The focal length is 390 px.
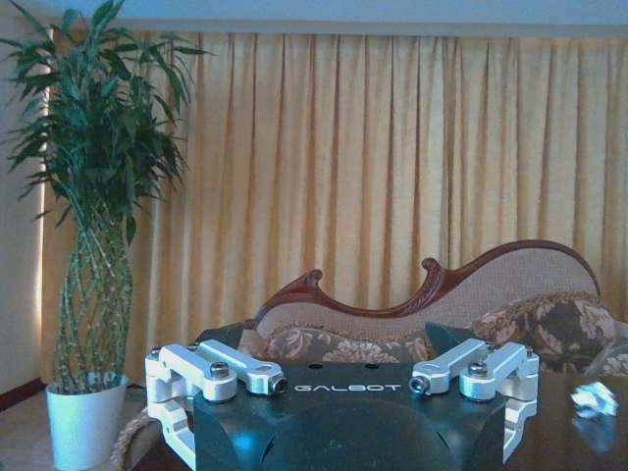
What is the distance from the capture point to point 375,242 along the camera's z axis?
2.384 m

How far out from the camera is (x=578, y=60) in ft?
7.833

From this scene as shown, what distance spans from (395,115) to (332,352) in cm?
153.8

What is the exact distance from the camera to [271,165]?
2431 mm

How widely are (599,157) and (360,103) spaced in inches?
59.48

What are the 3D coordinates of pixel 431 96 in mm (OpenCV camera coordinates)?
(708, -887, 2369)

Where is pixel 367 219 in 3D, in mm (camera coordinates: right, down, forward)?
(318, -132, 2400)

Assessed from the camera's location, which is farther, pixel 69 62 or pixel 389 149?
pixel 389 149

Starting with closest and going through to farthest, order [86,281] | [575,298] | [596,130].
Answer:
[575,298] < [86,281] < [596,130]

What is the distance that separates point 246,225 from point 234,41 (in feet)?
3.859

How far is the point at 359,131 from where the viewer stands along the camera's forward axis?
240.5cm

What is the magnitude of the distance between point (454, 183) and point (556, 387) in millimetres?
1924

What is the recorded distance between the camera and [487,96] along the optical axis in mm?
2416

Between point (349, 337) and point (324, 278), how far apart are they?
72.9 cm

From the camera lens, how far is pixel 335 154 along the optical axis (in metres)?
2.422

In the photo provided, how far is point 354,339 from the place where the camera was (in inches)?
66.47

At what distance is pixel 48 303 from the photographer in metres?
2.447

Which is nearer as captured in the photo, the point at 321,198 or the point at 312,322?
the point at 312,322

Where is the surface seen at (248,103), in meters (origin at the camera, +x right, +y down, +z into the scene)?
(-0.427, -0.868, 2.439)

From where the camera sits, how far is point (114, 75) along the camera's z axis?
1.830 metres

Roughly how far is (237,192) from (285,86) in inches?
28.86

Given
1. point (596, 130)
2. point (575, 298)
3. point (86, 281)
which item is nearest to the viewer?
point (575, 298)
